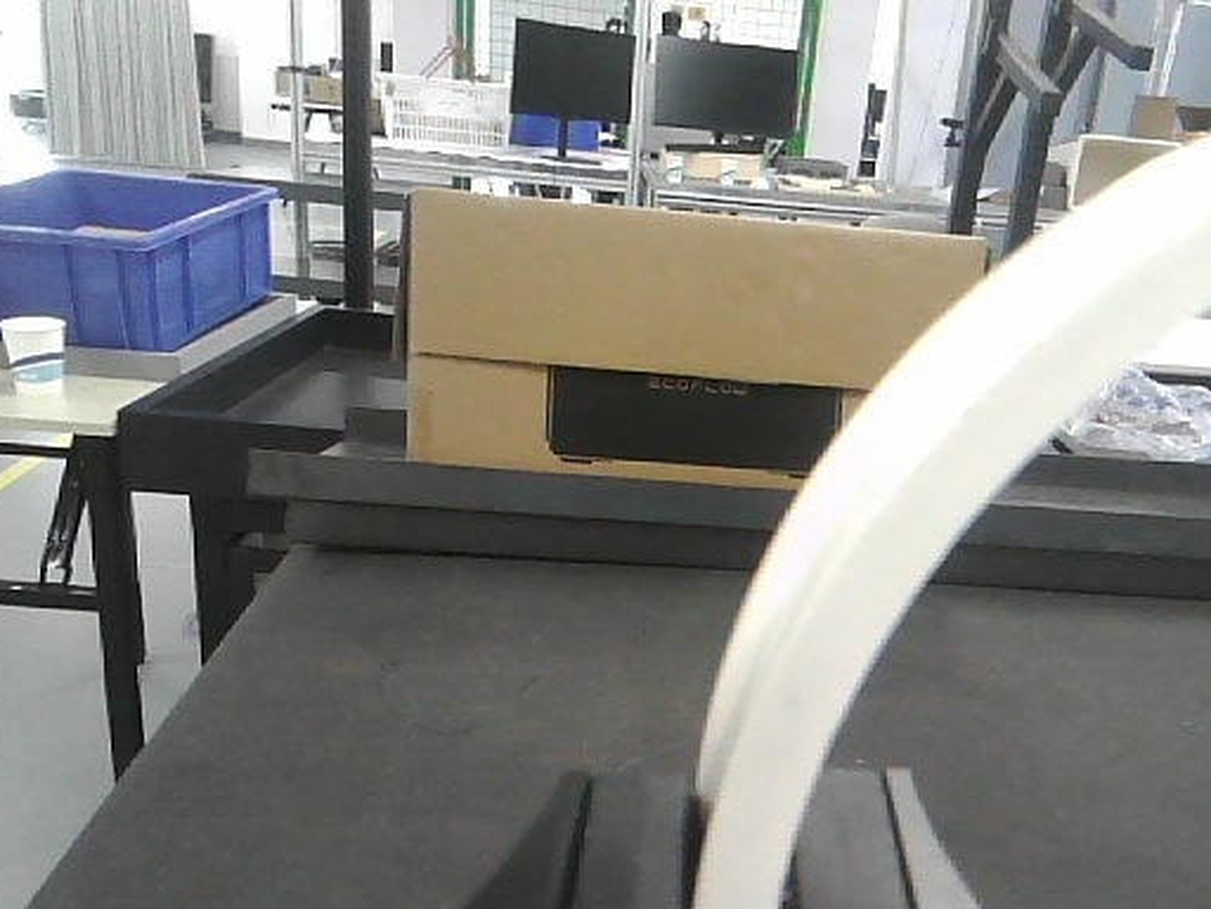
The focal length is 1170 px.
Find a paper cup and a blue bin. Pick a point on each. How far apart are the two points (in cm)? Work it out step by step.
Paper cup: at (34, 349), depth ≈ 131.3 cm
Blue bin: at (117, 249), depth ≈ 136.9 cm
Difference across the image ≈ 13.9 cm
Depth difference = 136.9 - 131.3 = 5.6 cm
Total distance = √(difference across the image² + depth difference²) = √(13.9² + 5.6²) = 15.0 cm
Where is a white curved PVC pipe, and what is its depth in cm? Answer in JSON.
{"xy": [980, 403], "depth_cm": 8.0}
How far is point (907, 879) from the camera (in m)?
0.088
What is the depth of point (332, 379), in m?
1.558
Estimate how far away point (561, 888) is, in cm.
8.4
